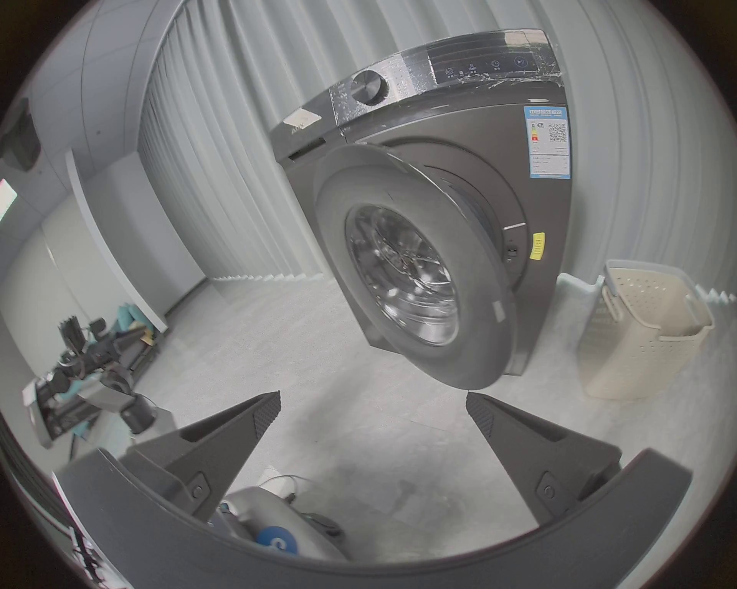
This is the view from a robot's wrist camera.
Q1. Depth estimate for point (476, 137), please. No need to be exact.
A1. ~23 centimeters

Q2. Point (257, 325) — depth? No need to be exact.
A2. ~132 centimeters

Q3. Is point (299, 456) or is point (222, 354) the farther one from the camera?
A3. point (222, 354)

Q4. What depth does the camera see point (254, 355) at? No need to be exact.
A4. ~106 centimeters

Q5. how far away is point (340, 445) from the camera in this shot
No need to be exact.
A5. ~56 centimeters

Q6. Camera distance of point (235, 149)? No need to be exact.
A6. ~102 centimeters

